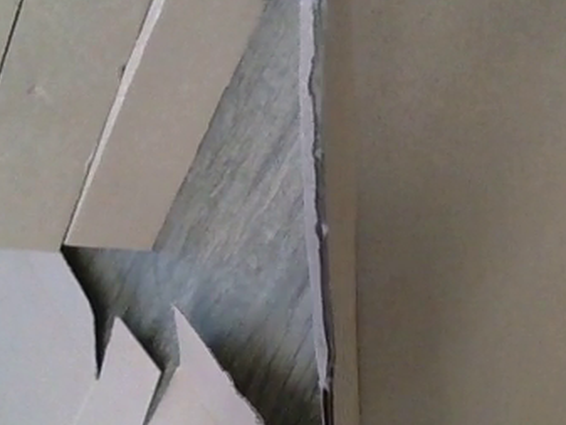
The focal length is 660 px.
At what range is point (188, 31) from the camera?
366mm

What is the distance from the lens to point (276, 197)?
36.3cm

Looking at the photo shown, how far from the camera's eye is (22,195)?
362 mm

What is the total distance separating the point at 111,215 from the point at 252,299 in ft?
0.340

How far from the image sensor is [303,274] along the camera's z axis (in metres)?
0.343

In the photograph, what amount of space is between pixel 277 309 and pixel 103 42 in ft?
0.534

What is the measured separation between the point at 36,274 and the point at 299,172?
28.6 centimetres

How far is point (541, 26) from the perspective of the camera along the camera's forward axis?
0.647 feet

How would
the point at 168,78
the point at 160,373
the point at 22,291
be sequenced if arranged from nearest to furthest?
the point at 168,78 < the point at 160,373 < the point at 22,291

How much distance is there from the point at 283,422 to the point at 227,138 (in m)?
0.167

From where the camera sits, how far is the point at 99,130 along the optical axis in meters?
0.371

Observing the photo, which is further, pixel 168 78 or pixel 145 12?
pixel 168 78

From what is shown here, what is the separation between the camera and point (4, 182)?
352 mm

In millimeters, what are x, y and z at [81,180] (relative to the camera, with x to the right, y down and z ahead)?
(-112, -17, 380)

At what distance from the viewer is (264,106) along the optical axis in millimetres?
378

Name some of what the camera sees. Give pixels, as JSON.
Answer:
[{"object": "paper box", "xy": [516, 278]}]

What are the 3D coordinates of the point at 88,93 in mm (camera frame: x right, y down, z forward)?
(-100, -61, 355)

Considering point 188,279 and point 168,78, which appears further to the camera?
point 188,279
